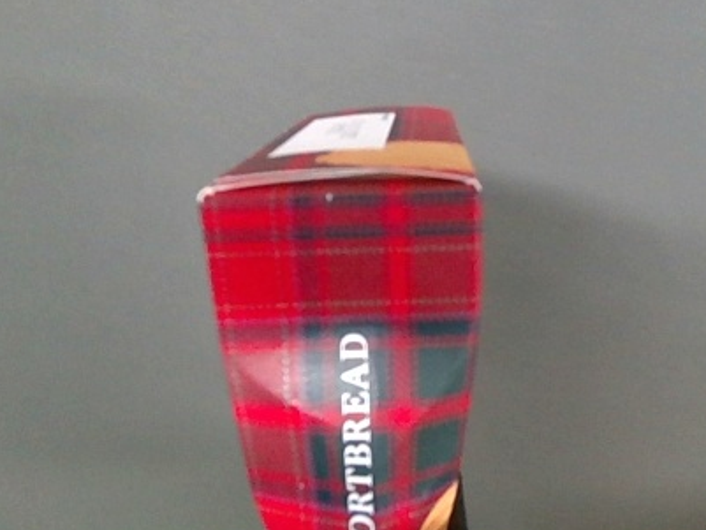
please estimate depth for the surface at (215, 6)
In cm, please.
36.4 centimetres.
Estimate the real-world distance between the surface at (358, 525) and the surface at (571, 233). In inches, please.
12.7 inches.
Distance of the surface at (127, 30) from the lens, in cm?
37.0 centimetres.
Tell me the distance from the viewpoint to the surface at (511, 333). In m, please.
0.424 metres.
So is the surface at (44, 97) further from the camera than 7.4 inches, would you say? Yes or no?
Yes.
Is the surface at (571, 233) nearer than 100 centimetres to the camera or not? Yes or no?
Yes.
